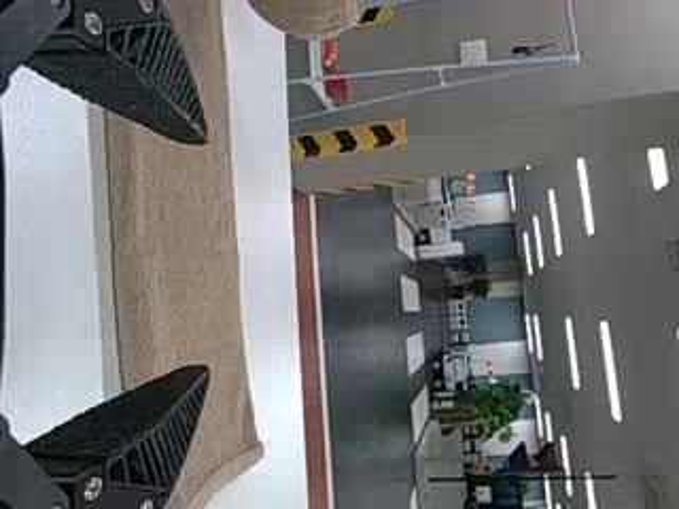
Query: Is the surface at (257, 414) in excess of 910 mm from the lens?
Result: No.
Query: Can you tell how far the surface at (338, 297) is from the camera?
Result: 3626 mm.
Query: Is the surface at (276, 338) out past 300 mm from the camera?
Result: Yes.
Query: Please report the distance between the lens and the surface at (593, 208).
Result: 5621 mm.
